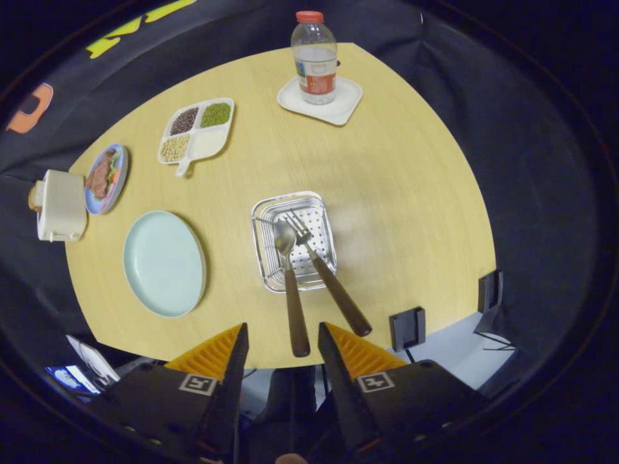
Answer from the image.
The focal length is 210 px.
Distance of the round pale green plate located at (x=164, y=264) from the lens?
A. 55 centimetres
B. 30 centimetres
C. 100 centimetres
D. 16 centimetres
B. 30 centimetres
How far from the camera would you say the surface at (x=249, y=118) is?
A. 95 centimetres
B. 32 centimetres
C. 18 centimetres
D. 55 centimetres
B. 32 centimetres
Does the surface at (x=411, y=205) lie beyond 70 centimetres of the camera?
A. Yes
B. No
B. No
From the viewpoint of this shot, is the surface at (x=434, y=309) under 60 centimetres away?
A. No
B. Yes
B. Yes
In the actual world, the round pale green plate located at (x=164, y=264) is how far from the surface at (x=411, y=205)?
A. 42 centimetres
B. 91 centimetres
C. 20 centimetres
A. 42 centimetres
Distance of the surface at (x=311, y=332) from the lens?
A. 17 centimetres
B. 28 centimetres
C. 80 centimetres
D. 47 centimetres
B. 28 centimetres
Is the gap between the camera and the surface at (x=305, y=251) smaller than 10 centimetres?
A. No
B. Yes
A. No
